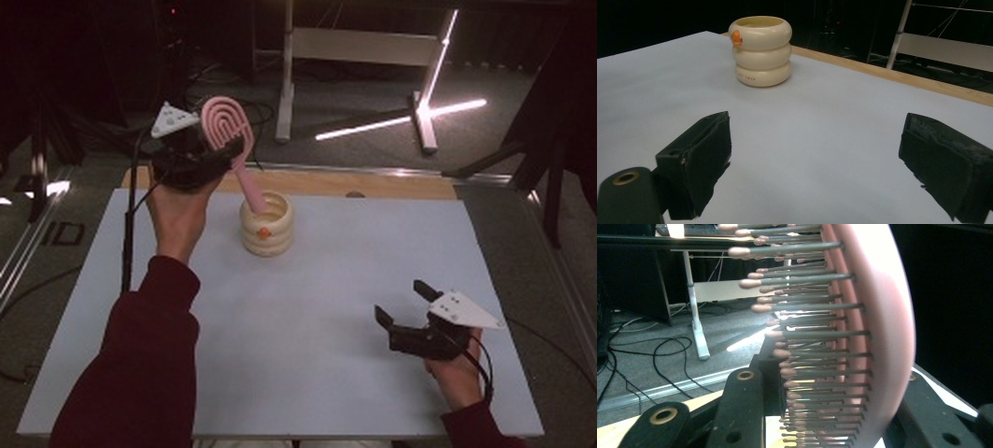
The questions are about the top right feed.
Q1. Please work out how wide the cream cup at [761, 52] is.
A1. 9.6 cm

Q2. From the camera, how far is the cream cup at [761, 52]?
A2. 31.3 cm

